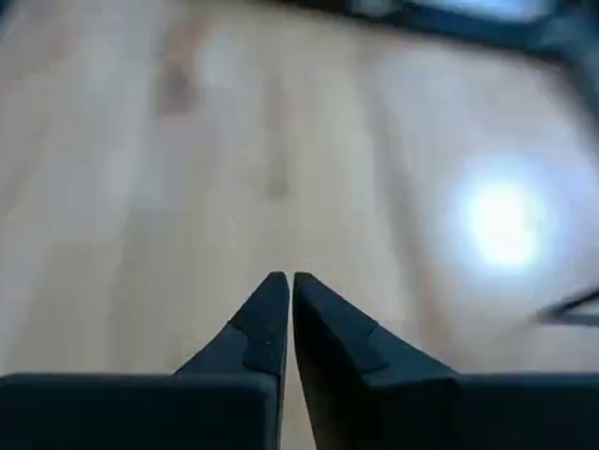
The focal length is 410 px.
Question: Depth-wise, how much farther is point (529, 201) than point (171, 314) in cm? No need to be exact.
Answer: 17 cm.

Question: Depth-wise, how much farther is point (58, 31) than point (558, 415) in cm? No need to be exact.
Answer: 35 cm.

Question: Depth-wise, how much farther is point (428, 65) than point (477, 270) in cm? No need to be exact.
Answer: 17 cm.

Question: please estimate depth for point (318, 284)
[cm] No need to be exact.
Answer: 10 cm.

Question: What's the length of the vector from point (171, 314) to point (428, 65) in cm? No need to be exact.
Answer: 46 cm.

